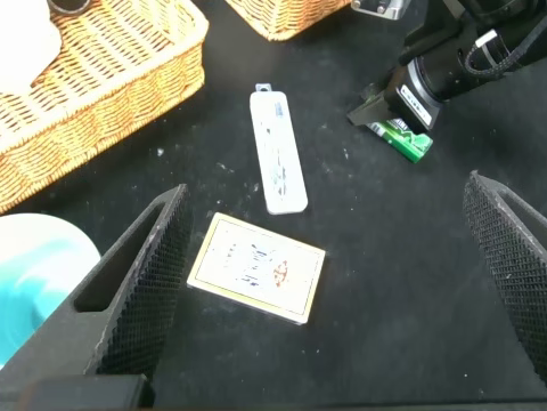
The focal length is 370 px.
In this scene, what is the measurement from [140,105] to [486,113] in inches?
15.16

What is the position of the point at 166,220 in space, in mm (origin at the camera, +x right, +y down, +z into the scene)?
(-28, 4, 100)

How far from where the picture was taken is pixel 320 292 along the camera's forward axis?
12.24 inches

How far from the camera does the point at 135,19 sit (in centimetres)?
37.3

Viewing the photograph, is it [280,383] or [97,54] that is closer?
[280,383]

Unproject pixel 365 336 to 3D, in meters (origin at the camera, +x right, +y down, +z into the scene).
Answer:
(0.077, 0.109, 0.304)

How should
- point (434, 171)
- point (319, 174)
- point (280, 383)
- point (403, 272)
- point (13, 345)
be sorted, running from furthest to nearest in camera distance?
point (434, 171)
point (319, 174)
point (403, 272)
point (280, 383)
point (13, 345)

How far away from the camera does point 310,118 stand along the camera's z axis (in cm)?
37.8

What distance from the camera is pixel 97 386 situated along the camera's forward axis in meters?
0.063

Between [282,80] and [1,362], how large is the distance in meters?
0.324

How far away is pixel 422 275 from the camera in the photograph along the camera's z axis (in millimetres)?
333

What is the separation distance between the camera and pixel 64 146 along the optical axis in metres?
0.289

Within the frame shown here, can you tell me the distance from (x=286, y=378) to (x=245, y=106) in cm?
24.9

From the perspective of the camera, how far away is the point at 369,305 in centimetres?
31.4

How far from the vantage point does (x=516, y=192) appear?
1.282ft

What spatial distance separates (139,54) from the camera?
360mm

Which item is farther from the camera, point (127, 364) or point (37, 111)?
point (37, 111)

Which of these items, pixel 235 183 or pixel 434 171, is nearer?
pixel 235 183

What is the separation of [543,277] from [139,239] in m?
0.097

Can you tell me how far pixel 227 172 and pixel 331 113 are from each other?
13.1 cm

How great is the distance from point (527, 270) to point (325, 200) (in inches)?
10.29

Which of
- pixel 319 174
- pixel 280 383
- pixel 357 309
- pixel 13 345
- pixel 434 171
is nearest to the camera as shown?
pixel 13 345

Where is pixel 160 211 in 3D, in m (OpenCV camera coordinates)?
(-0.031, 0.002, 0.105)
